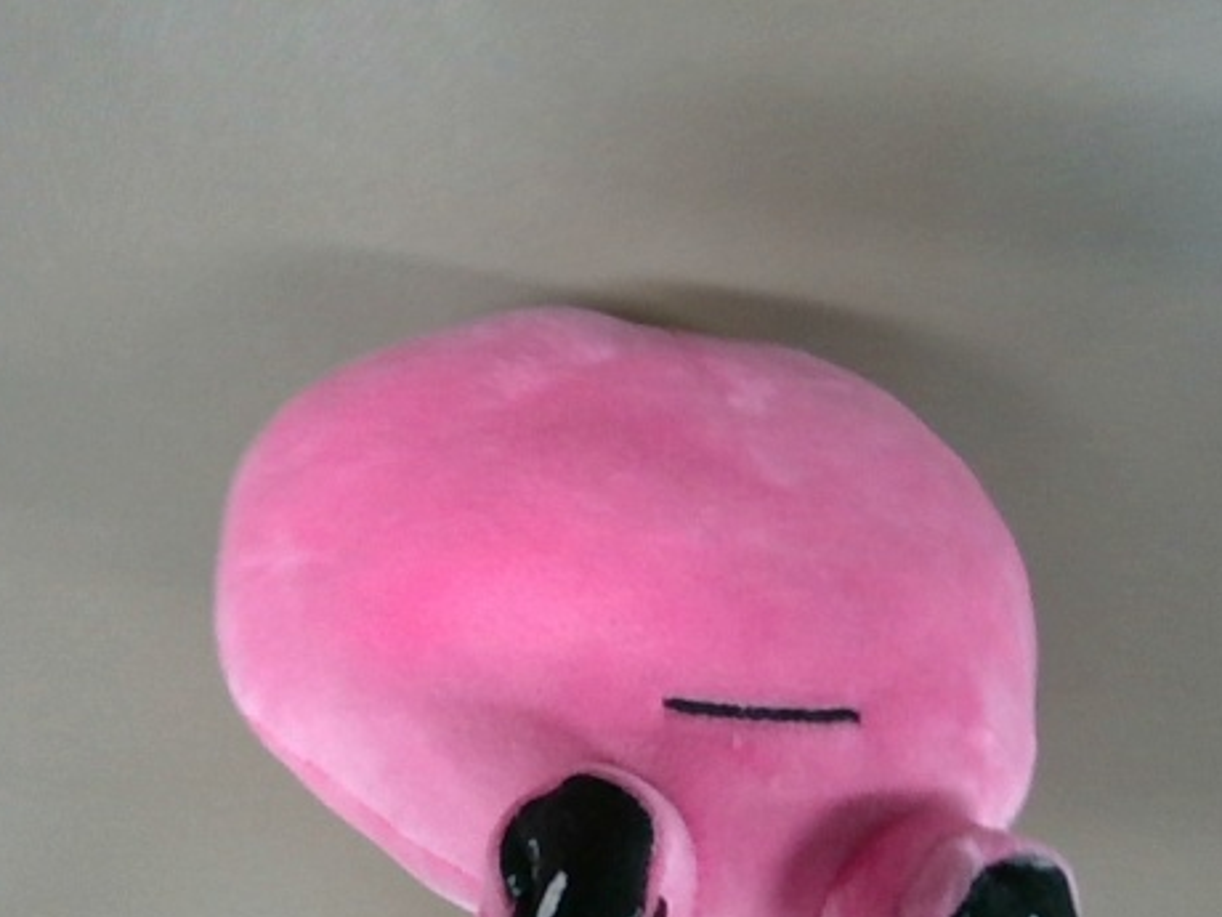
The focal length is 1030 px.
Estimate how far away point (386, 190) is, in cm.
29.5
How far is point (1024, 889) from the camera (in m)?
0.15
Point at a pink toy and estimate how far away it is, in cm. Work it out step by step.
Position in the image: (670, 572)
Edge pixels: (225, 546), (1026, 780)
Span in the image = √((1026 − 225)² + (780 − 546)²) = 834 px
Real span ≈ 15.5 cm
Distance = focal length × real span ÷ span in the image = 1030 × 15.5 ÷ 834 = 19.1 cm
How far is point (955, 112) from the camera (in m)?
0.28
